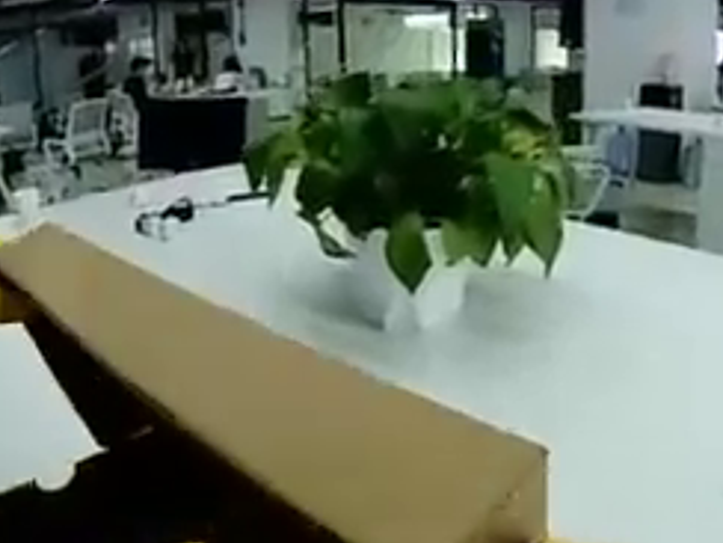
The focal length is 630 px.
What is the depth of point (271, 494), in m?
0.116
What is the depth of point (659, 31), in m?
4.668
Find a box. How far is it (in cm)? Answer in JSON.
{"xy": [241, 437], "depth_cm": 13.0}
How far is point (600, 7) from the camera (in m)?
4.959
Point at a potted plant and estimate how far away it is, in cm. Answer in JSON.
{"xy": [434, 176], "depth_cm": 62.5}
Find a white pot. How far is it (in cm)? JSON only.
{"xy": [386, 304], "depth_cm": 72.4}
